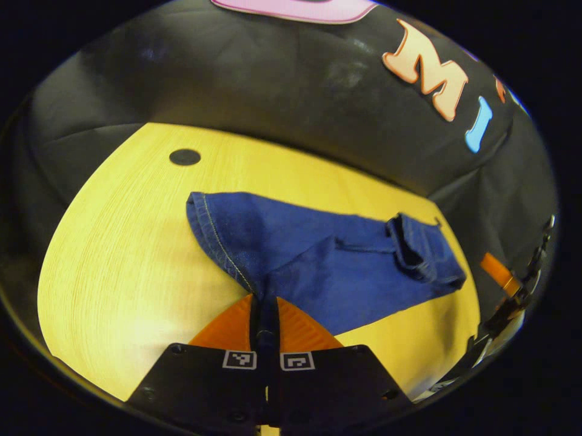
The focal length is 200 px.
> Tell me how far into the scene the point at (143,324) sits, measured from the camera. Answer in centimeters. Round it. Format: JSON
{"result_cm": 11}
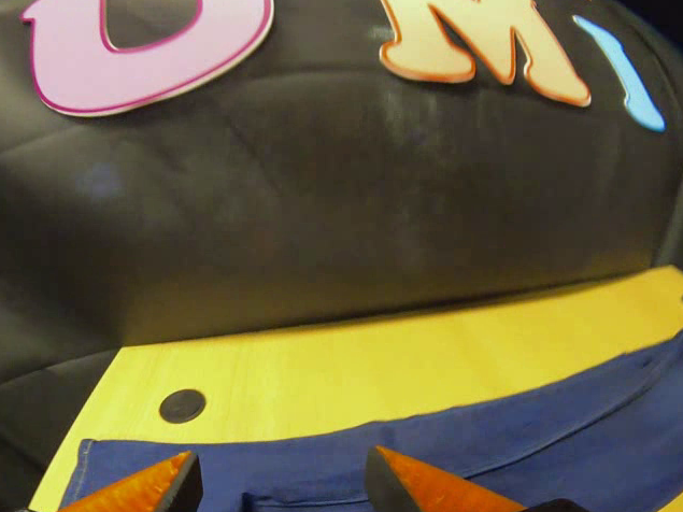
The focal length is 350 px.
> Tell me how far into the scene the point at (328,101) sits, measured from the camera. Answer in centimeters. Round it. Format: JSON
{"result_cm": 30}
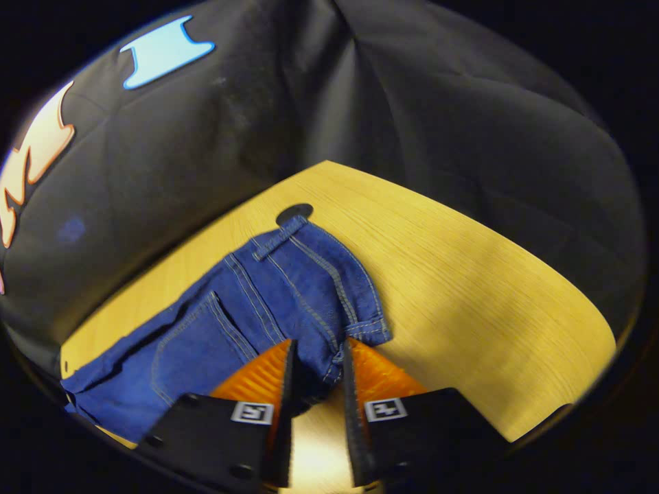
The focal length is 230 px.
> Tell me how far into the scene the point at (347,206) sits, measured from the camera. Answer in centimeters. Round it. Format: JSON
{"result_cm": 29}
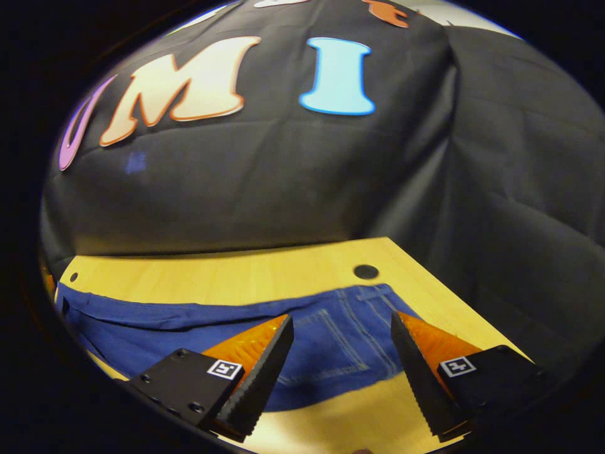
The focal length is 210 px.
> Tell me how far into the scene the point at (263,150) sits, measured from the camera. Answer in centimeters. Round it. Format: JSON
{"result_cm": 32}
